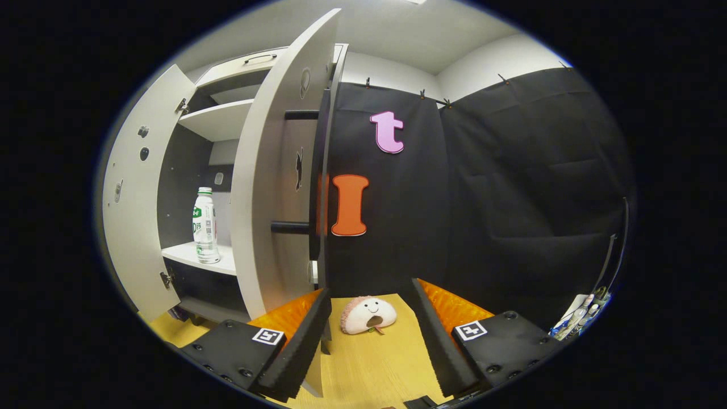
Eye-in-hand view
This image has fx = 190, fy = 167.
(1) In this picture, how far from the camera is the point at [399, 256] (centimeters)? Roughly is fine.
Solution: Roughly 95 cm from the viewpoint.
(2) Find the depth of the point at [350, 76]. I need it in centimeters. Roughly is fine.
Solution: About 107 cm.
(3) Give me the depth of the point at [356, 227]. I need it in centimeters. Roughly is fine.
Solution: Looks like 89 cm.
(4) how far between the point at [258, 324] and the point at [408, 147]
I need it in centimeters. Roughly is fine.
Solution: About 109 cm apart.
